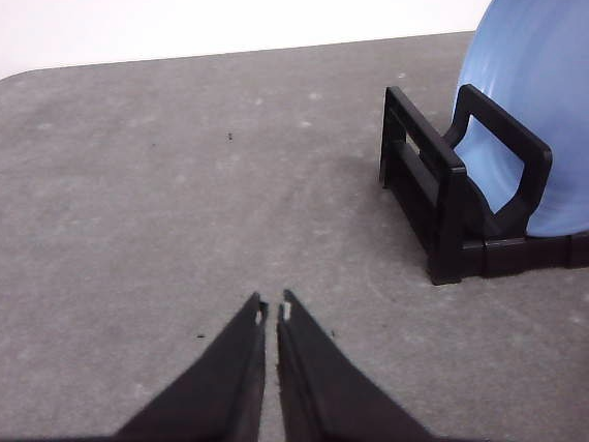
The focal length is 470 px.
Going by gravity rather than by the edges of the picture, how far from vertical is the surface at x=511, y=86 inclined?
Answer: Approx. 31°.
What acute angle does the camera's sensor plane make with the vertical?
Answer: Approx. 37°.
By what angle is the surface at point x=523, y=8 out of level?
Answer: Approx. 77°.
